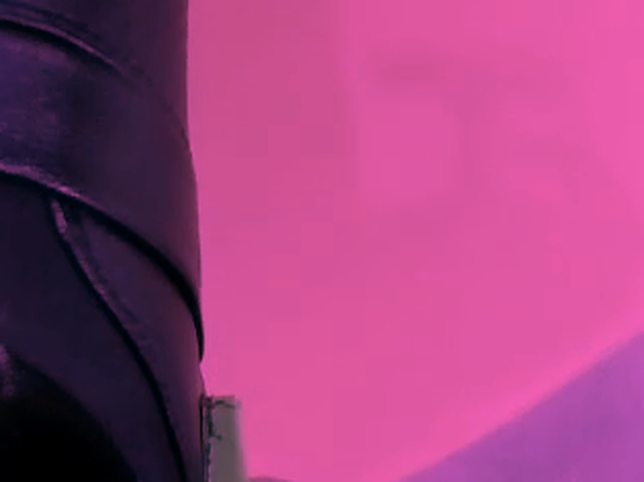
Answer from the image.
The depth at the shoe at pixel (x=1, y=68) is 0.086 m.
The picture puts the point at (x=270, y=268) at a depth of 0.349 m.
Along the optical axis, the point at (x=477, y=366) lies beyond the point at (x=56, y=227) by 0.290 m.
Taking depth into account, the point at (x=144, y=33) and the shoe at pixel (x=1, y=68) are 0.026 m apart.
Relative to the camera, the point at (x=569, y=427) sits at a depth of 1.431 m.
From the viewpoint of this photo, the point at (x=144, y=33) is 0.107 m away.
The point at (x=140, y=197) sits 0.096 m from the camera.
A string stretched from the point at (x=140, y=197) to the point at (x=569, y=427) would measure 1.488 m.
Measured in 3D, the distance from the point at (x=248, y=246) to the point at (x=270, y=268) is 0.015 m.
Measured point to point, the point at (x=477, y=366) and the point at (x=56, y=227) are 0.318 m apart.
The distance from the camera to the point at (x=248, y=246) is 0.345 m.
